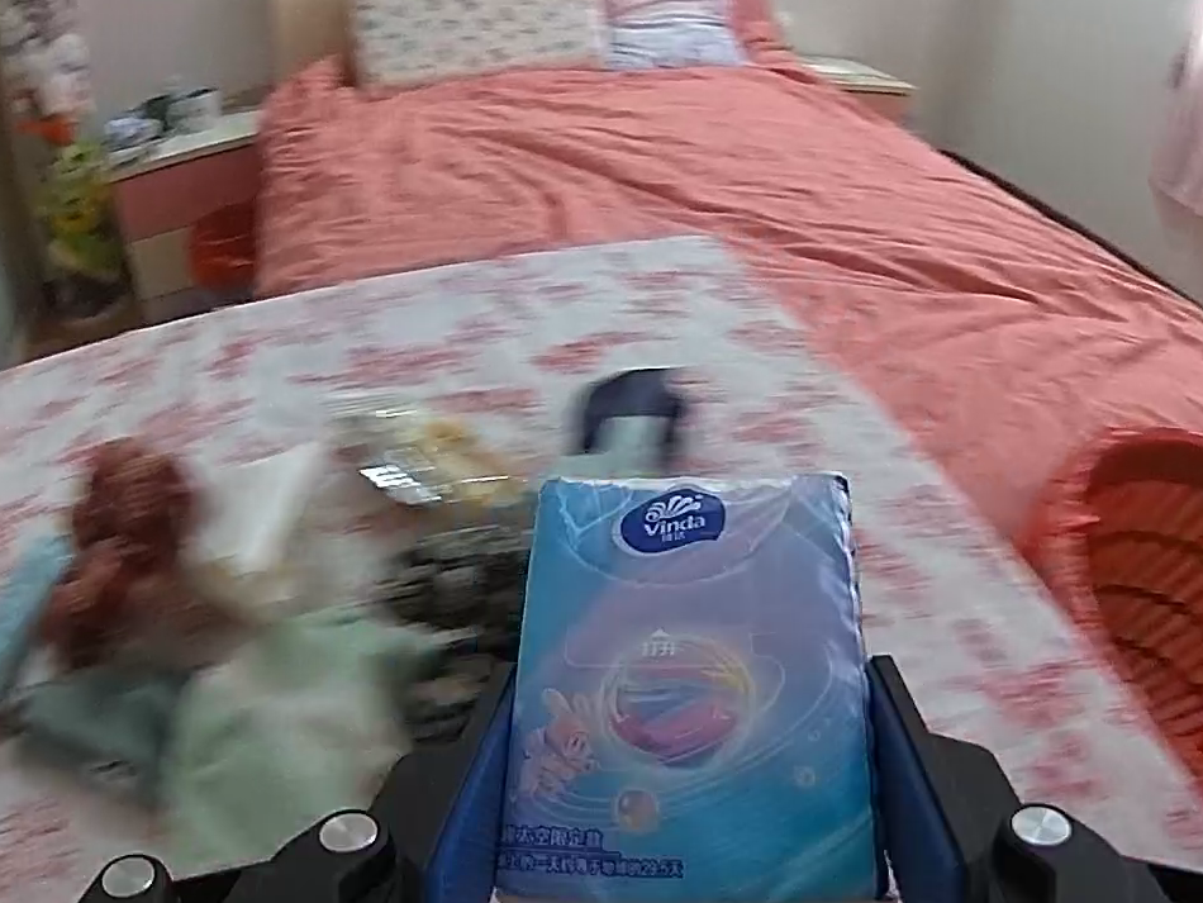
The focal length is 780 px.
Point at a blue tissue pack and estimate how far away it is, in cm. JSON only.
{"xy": [689, 674], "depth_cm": 10.5}
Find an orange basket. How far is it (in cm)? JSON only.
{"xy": [1158, 598], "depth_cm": 48.0}
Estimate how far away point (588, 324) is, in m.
0.416
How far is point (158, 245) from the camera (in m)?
1.541
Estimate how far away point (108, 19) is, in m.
1.358
